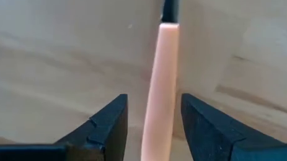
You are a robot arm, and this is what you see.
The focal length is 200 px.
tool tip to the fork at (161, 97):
1.6 centimeters
